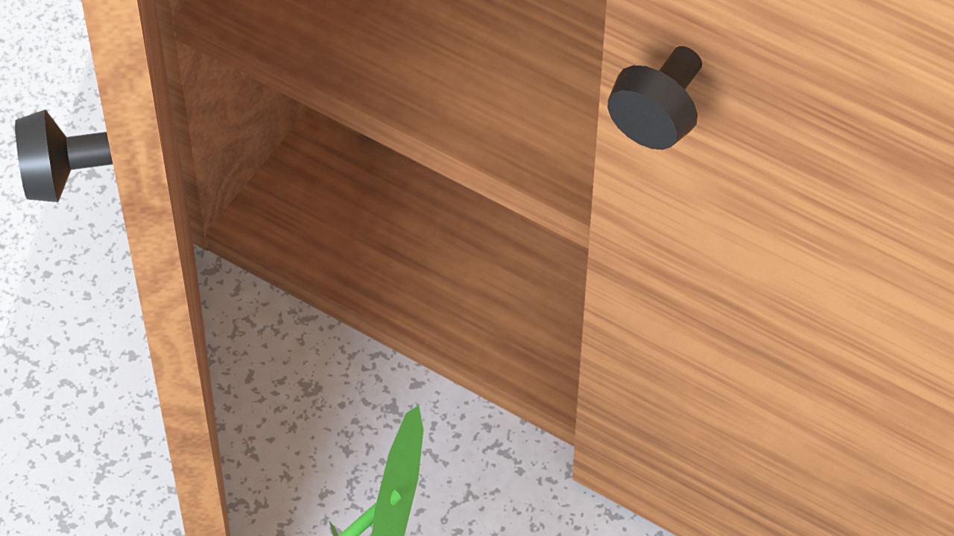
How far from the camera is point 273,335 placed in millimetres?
1044

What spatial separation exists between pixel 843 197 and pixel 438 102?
7.95 inches

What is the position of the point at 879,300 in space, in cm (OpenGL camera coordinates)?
(12.8, -1.0, -79.4)

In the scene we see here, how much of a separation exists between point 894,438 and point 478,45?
0.22 metres

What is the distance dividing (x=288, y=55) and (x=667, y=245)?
0.18 metres

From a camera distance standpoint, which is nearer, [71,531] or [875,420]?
[875,420]

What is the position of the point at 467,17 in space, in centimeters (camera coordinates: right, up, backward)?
(-0.4, 9.4, -94.0)

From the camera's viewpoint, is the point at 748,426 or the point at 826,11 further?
the point at 748,426

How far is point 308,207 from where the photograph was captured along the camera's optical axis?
3.492 feet

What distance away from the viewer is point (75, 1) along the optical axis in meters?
2.20

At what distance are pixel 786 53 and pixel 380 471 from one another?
33.9 centimetres

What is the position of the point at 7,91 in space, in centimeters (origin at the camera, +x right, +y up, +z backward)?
(-40.3, 15.2, -214.0)

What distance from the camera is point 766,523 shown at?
0.94 meters

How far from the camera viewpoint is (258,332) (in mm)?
1045

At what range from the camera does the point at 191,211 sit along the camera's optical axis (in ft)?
3.44

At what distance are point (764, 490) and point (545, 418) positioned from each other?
4.66 inches

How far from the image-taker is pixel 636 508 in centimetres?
99.0

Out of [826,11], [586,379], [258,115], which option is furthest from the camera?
[258,115]

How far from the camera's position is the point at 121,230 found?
3.523 feet

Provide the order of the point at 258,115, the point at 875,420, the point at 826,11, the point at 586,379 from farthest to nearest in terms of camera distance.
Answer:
the point at 258,115 → the point at 586,379 → the point at 875,420 → the point at 826,11

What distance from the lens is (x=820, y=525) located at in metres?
0.92

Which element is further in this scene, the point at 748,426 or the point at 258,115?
the point at 258,115

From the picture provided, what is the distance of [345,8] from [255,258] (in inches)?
5.86
